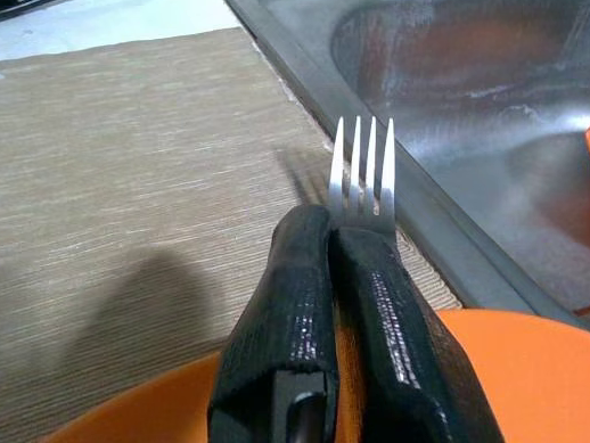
[INFO] pixel (401, 29) camera range: 38 cm.
[INFO] pixel (375, 96) camera range: 41 cm.
[INFO] pixel (87, 369) camera range: 14 cm.
[INFO] pixel (195, 273) camera range: 17 cm.
